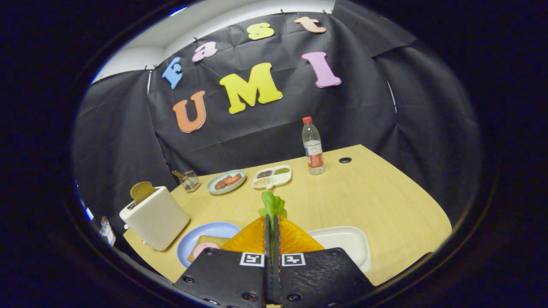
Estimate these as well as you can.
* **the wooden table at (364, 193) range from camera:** 31.6 centimeters.
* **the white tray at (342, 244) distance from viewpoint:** 18.0 centimeters.
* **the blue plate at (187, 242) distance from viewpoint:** 22.7 centimeters.
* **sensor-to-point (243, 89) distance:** 76.0 centimeters.
